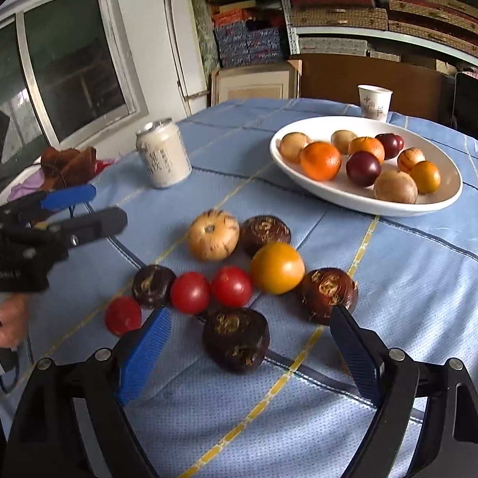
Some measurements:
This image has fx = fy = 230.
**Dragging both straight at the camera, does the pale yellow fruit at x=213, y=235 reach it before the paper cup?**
Yes.

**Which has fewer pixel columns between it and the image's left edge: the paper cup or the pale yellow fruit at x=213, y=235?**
The pale yellow fruit.

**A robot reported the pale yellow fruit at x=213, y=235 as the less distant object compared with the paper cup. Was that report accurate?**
Yes.

